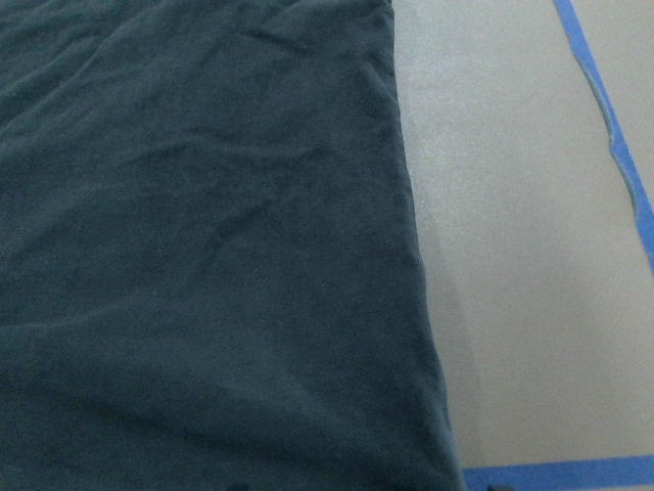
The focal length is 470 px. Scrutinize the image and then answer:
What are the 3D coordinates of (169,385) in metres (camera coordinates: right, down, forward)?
(-0.066, 0.059, 0.196)

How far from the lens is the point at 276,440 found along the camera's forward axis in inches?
7.23

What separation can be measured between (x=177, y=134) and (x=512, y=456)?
0.220 m

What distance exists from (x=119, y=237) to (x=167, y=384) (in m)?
0.078

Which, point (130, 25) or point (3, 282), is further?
point (130, 25)

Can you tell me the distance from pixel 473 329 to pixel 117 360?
0.153 metres

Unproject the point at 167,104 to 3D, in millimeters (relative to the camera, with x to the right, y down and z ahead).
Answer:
(-90, -78, 264)

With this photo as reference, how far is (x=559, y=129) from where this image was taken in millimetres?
241

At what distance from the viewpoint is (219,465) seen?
0.183 meters

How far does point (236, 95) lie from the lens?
0.863 feet

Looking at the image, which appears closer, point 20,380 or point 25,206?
point 20,380

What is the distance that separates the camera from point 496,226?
0.726 feet

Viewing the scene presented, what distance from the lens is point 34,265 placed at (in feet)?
0.744

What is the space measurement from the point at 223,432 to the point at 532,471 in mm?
120

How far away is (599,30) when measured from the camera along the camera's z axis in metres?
0.267

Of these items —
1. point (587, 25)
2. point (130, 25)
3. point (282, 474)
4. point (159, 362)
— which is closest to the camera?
point (282, 474)

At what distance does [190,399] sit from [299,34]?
209mm

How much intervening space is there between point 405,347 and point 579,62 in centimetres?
18.9

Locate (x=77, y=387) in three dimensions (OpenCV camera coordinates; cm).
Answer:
(-10.6, 6.0, 19.9)

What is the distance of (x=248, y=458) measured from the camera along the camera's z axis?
0.601 feet

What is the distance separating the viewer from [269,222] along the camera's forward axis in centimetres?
22.8

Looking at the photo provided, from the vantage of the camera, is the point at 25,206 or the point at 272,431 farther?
the point at 25,206

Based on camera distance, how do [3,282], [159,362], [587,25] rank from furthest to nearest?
[587,25], [3,282], [159,362]
